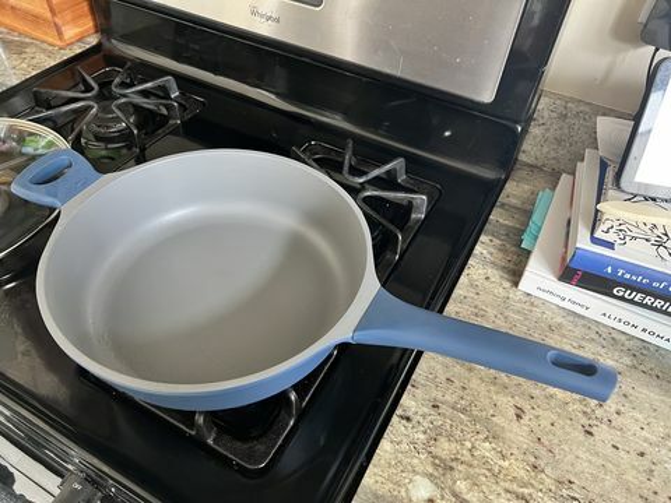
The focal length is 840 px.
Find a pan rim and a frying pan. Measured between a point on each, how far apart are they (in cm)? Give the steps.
Pan rim: pixel (213, 386), depth ≈ 60.9 cm
Frying pan: pixel (235, 280), depth ≈ 79.7 cm
Difference in the image plane ≈ 7.1 cm
Depth difference = 79.7 - 60.9 = 18.8 cm
Distance = sqrt(difference in the image plane^2 + depth difference^2) = sqrt(7.1^2 + 18.8^2) = 20.1 cm
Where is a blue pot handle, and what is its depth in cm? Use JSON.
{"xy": [481, 347], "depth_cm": 60.9}
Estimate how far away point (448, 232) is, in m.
0.845
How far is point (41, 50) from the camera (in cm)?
108.1
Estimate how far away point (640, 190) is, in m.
0.752
